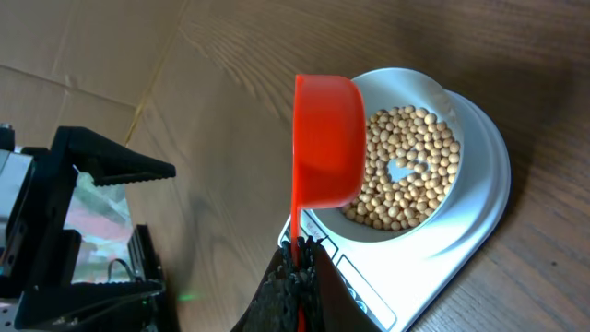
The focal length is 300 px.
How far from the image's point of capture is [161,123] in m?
0.73

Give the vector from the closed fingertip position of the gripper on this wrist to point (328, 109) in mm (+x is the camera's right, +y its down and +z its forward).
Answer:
(14, -56, 22)

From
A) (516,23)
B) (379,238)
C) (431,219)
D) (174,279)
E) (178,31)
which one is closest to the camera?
(431,219)

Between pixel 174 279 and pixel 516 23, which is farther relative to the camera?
pixel 174 279

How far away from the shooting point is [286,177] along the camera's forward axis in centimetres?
37.4

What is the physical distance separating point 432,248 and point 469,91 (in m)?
0.13

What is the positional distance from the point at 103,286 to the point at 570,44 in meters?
0.35

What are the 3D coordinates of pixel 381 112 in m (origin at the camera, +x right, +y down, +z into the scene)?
(0.071, -0.042, 0.238)

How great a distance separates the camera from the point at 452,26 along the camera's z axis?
0.26 m

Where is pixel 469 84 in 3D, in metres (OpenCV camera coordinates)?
(0.145, -0.065, 0.242)

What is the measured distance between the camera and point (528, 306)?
0.19 meters

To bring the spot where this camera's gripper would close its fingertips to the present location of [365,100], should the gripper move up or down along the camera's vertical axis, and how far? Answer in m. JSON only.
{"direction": "up", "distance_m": 0.084}

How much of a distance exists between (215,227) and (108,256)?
0.84 meters

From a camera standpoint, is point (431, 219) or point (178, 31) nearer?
point (431, 219)

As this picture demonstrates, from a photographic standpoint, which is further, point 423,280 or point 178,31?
point 178,31

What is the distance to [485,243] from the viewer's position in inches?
8.36

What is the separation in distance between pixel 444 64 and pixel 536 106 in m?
0.08

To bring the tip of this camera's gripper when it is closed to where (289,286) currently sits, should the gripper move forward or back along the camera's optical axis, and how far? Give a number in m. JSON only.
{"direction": "back", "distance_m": 0.021}

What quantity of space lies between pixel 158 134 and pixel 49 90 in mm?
302

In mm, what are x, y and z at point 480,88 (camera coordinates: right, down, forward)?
(150, -60, 236)

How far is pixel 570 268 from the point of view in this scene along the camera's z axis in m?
0.18

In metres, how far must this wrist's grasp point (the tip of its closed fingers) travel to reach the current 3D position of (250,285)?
0.31

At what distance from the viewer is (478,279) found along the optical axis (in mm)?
211

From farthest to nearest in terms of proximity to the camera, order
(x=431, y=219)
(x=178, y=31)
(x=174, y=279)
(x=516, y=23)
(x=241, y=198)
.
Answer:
1. (x=178, y=31)
2. (x=174, y=279)
3. (x=241, y=198)
4. (x=516, y=23)
5. (x=431, y=219)

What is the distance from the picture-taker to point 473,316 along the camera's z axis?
208 mm

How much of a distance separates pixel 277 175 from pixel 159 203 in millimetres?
362

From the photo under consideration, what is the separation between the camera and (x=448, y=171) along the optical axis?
0.653ft
